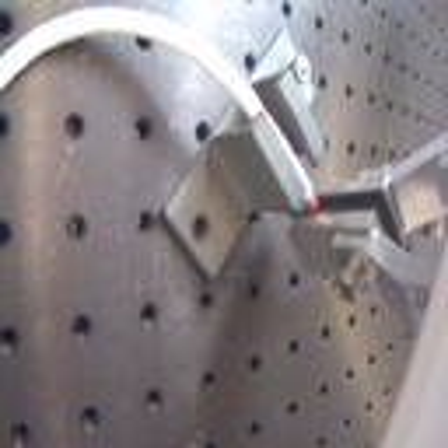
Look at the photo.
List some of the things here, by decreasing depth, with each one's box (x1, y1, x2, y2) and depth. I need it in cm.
metal angle bracket: [164, 32, 326, 276], 13.0 cm
white cable: [0, 7, 315, 200], 9.8 cm

